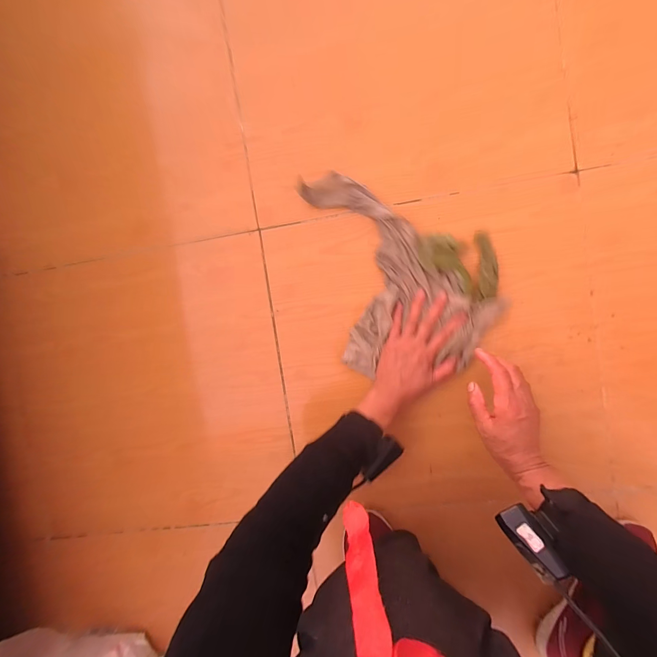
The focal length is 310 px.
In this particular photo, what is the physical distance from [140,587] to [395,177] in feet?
2.90

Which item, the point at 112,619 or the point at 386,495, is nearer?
the point at 386,495

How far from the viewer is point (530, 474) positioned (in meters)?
0.36

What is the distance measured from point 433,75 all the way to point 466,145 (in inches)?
4.36

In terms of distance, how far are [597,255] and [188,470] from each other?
76.2 centimetres

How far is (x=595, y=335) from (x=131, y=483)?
83.3 centimetres

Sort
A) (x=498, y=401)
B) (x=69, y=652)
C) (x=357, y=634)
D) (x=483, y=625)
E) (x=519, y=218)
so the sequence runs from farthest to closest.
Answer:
(x=69, y=652) > (x=519, y=218) > (x=498, y=401) > (x=483, y=625) > (x=357, y=634)

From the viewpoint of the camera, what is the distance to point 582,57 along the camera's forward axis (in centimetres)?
45.5

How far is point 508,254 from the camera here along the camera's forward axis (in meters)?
0.48

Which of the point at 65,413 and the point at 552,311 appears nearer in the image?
the point at 552,311

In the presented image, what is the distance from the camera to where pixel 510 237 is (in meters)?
0.47

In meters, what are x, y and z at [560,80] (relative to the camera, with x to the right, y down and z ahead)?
(0.345, -0.369, 0.452)

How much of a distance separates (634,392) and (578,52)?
52.3cm

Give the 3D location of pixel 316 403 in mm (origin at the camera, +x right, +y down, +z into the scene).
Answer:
(-20, 129, 529)

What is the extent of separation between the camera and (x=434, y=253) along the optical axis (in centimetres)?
45.6

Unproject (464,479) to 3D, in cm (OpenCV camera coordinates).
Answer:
(22.4, 24.9, 50.2)

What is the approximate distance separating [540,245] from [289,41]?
0.52m

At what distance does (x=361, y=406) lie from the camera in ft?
1.45

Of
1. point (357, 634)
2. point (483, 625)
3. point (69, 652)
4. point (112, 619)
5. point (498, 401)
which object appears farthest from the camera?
point (112, 619)

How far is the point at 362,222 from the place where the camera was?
0.50 meters

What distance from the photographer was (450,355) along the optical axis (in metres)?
0.47

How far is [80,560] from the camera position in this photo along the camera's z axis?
601 millimetres
